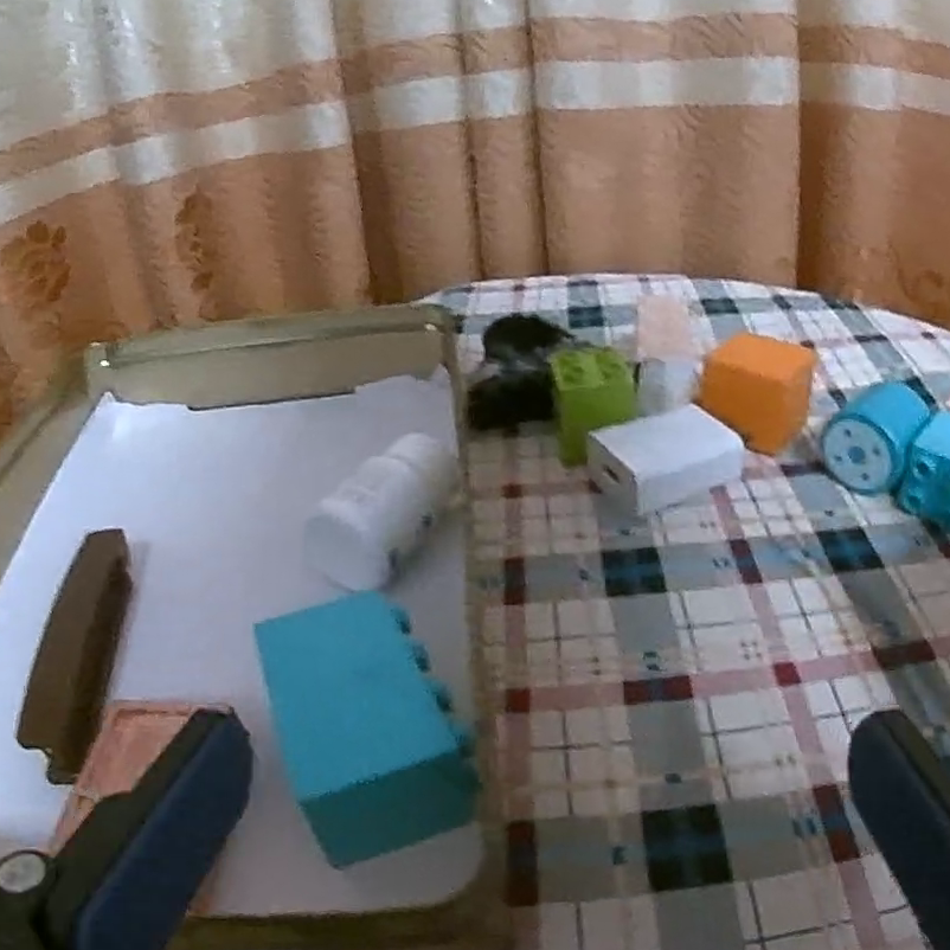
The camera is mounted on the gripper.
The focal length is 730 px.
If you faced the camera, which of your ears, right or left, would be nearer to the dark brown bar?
right
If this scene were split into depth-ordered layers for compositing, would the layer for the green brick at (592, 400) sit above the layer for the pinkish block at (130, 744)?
no
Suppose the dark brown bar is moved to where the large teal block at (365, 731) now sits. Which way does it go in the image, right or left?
right
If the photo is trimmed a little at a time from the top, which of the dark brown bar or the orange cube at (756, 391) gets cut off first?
the orange cube
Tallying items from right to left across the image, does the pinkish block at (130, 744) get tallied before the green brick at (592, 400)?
no
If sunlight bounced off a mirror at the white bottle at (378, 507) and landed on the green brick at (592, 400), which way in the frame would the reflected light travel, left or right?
right
